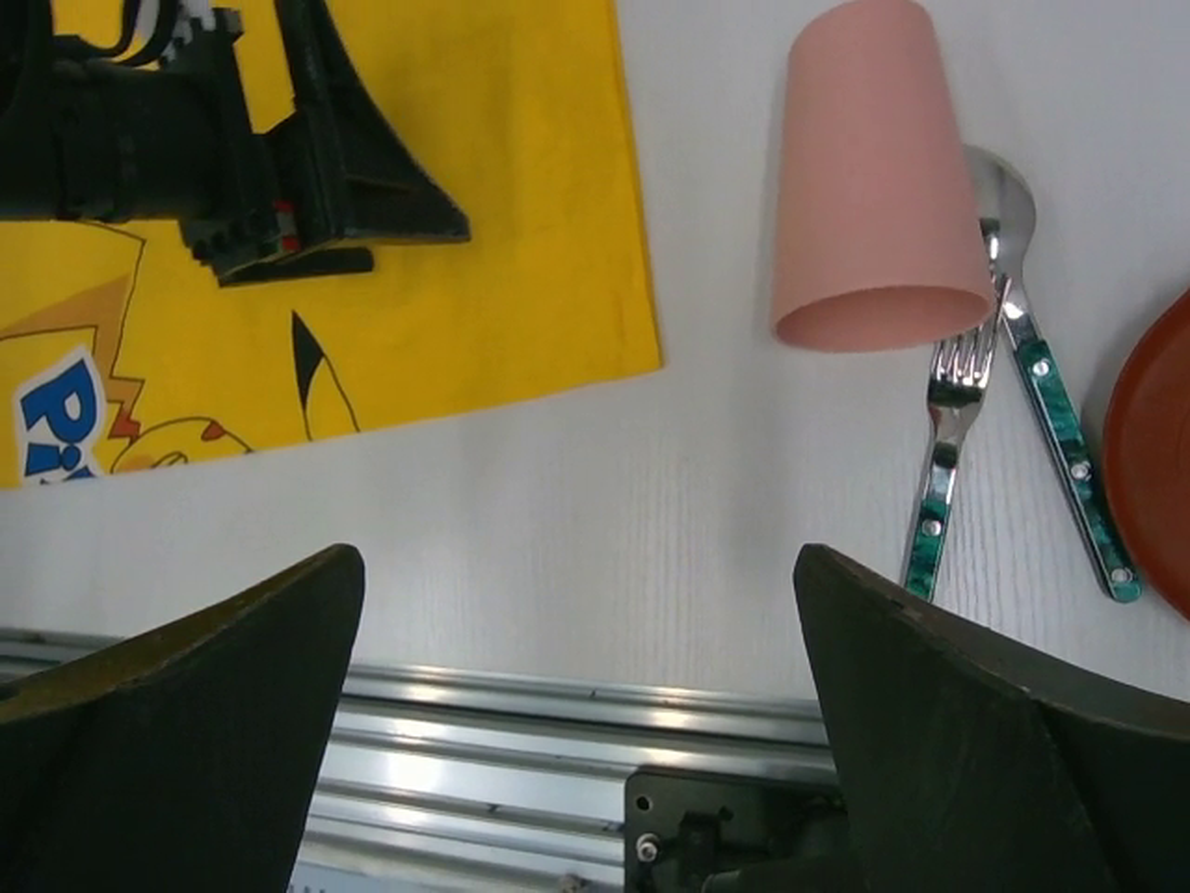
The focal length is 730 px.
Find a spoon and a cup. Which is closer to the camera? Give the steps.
Spoon: pixel (1001, 190), depth ~ 31.8 cm
Cup: pixel (882, 259), depth ~ 26.9 cm
Compare the depths: 26.9 < 31.8
Answer: cup
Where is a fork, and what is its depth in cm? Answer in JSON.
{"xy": [960, 371], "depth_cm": 32.3}
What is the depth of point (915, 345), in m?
0.329
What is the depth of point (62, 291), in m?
0.478
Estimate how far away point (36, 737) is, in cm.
6.1
